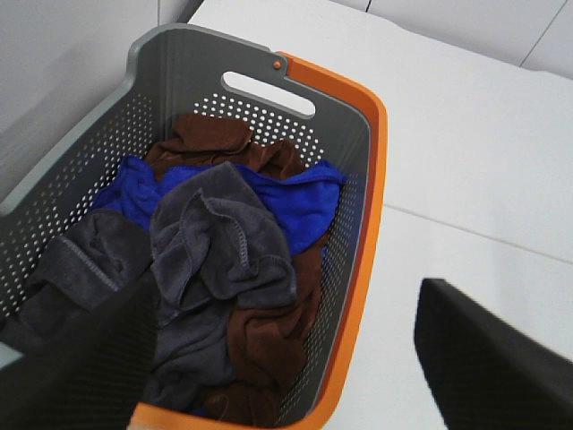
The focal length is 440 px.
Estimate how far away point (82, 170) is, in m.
0.414
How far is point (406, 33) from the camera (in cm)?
104.4
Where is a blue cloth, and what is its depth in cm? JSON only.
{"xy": [303, 201], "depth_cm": 49.7}
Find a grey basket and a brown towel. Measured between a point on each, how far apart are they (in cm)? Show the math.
Grey basket: pixel (177, 63), depth: about 49.8 cm
Brown towel: pixel (203, 139), depth: about 52.7 cm
Difference in the image plane: about 8.5 cm
Depth difference = 52.7 - 49.8 = 2.9 cm
Straight-line distance = sqrt(difference in the image plane^2 + depth difference^2) = sqrt(8.5^2 + 2.9^2) = 9.0 cm
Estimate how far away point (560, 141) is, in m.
0.881
